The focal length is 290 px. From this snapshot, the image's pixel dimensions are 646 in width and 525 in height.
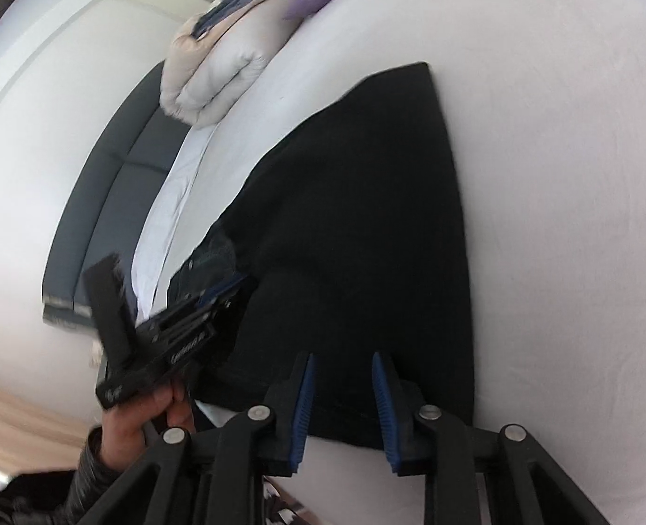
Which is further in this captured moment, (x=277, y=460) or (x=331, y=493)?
(x=331, y=493)

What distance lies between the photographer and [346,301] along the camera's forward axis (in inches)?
5.90

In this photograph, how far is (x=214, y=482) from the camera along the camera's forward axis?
0.05 m

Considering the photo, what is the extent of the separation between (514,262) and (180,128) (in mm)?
2007

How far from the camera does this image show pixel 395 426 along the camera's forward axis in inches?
2.77

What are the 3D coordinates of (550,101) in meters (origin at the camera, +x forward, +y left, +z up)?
(0.088, -0.104, 0.079)

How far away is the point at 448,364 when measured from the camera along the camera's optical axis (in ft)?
0.32

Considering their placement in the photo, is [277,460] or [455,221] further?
[455,221]

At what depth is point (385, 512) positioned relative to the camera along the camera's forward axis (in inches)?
3.39

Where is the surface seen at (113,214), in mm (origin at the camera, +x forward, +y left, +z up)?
(1355, 1224, 305)

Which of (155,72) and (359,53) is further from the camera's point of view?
(155,72)

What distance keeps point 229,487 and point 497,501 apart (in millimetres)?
67

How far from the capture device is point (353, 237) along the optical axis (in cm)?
15.7

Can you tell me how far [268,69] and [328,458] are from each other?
96.5 cm

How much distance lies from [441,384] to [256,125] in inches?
20.84

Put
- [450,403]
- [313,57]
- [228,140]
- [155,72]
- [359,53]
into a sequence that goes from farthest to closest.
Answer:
[155,72], [228,140], [313,57], [359,53], [450,403]

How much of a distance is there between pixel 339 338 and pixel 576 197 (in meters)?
0.13

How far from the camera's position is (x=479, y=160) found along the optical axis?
0.12 meters

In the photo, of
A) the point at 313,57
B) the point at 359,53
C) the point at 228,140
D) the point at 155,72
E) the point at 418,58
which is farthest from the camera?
the point at 155,72

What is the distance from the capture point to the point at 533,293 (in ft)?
0.26

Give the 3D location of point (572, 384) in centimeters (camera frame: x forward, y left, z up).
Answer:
(5.7, -7.6, -3.6)

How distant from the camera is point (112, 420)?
0.595ft

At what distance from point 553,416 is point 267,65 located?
44.23 inches
